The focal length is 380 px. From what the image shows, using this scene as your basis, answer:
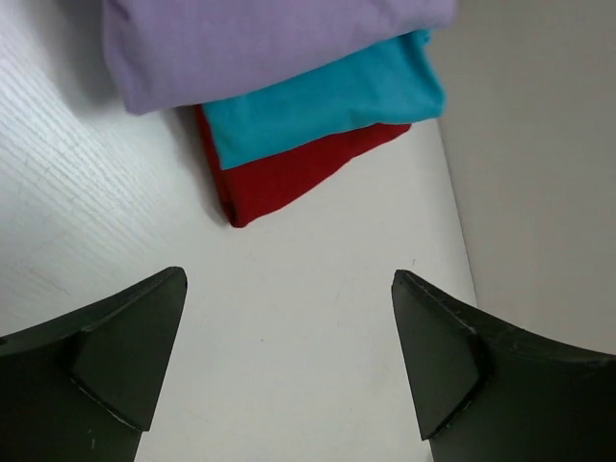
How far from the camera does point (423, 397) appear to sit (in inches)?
4.39

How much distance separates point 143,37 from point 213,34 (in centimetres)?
3.1

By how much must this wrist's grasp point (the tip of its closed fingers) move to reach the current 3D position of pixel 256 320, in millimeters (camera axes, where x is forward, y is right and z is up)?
(162, -31, -54)

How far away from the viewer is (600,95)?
1.461 ft

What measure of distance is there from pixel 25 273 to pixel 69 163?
0.192ft

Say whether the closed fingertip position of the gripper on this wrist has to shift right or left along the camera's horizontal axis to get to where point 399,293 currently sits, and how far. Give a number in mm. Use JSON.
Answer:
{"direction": "right", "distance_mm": 42}

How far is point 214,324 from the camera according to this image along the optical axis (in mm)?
277

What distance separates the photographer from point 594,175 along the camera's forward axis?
0.51 m

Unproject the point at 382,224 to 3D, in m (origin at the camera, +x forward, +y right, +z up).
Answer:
(0.457, 0.099, 0.012)

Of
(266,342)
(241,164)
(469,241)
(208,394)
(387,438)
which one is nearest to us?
(241,164)

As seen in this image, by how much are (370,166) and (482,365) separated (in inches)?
14.14

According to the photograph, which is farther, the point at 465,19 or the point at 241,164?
the point at 465,19

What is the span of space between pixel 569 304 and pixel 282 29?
75.1 cm

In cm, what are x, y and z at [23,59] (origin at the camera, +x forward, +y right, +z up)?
(17.1, -12.6, 8.0)

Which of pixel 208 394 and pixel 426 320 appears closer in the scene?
pixel 426 320

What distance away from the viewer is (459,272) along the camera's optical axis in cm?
72.6

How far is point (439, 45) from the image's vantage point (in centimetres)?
49.7

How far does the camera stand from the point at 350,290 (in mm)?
420

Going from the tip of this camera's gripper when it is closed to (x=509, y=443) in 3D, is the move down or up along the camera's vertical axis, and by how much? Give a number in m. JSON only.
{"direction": "down", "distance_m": 0.022}

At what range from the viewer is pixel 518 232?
0.65 metres

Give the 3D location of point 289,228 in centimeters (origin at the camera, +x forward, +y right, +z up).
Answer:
(32.7, -1.0, 0.5)

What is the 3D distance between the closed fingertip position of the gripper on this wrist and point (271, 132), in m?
0.11

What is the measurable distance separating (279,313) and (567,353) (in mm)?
279

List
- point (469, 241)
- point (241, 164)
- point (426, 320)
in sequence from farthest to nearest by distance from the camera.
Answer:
point (469, 241) > point (241, 164) > point (426, 320)

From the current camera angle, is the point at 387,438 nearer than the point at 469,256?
Yes

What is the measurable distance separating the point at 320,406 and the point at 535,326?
59.6 centimetres

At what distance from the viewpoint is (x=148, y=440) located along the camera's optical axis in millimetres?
247
